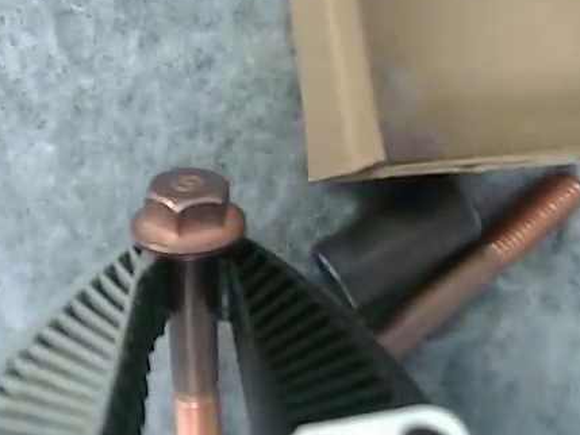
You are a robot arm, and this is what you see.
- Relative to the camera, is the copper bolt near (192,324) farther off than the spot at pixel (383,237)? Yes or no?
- No
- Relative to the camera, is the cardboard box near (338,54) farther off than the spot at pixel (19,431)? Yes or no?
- Yes
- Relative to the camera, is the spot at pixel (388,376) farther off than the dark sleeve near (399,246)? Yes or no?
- No
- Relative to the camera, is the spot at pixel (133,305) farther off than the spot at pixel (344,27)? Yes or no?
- No
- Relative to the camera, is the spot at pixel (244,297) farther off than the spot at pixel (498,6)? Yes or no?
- No
